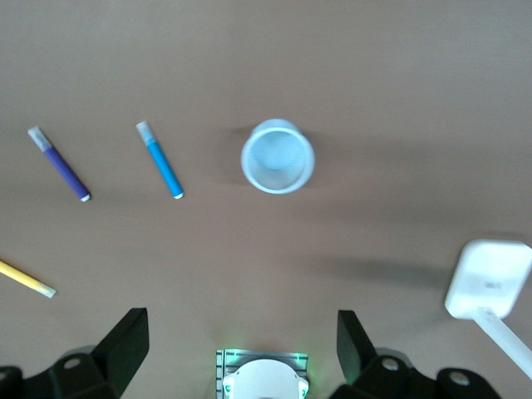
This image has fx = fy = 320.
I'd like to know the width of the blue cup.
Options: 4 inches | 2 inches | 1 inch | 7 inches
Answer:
4 inches
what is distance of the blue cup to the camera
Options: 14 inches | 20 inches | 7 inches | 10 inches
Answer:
20 inches
